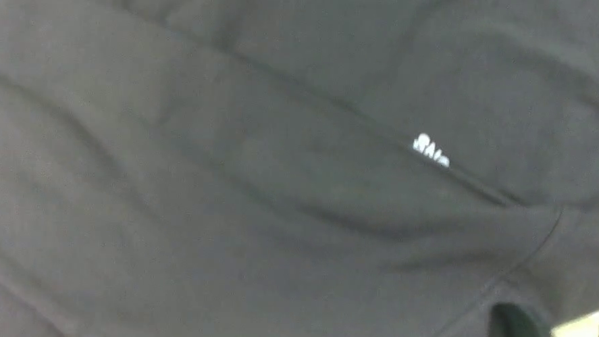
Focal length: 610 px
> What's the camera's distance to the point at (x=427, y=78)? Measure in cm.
The point at (x=427, y=78) sits about 35.5 cm away.
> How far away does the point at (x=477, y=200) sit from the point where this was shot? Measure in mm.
I'd estimate 333 mm.
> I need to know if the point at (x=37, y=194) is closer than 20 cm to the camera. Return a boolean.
False
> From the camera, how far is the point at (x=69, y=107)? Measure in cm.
About 36.2 cm from the camera.
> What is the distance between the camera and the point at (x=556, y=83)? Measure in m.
It's about 0.347 m away.
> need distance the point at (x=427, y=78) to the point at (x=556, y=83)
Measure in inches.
Close to 2.9 in.
